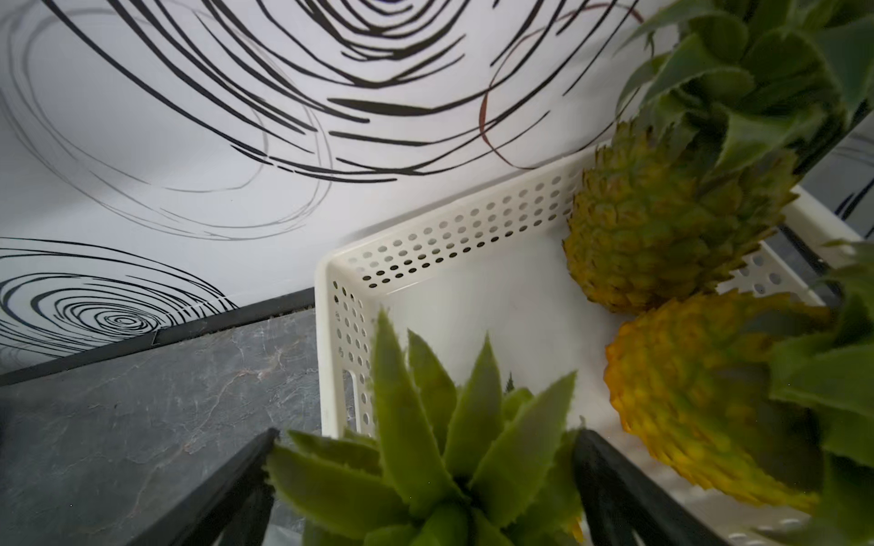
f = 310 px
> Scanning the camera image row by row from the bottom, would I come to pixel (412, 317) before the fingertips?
No
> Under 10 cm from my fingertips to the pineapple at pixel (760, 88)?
No
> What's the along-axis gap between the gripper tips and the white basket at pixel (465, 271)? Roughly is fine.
22 cm
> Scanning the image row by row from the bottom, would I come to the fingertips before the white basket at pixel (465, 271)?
Yes
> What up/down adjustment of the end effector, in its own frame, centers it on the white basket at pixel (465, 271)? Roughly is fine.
5 cm down
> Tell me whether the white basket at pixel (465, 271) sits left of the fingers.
No
